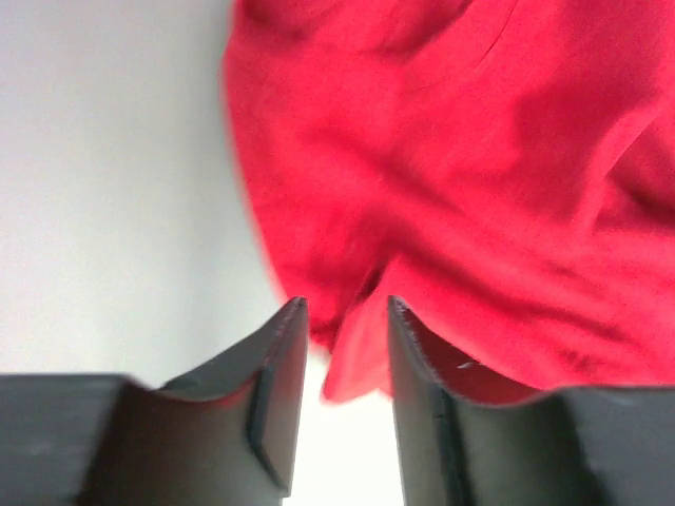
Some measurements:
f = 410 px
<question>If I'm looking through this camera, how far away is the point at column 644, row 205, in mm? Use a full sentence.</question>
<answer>The range from the camera to the point at column 644, row 205 is 198 mm.</answer>
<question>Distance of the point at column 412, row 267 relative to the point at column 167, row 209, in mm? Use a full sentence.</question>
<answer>The Euclidean distance from the point at column 167, row 209 to the point at column 412, row 267 measures 126 mm.</answer>
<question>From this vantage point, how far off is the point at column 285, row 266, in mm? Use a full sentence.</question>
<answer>The camera sees the point at column 285, row 266 at a depth of 216 mm.</answer>
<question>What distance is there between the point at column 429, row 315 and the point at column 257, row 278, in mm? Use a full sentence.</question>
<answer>distance from the point at column 429, row 315 to the point at column 257, row 278 is roughly 93 mm</answer>
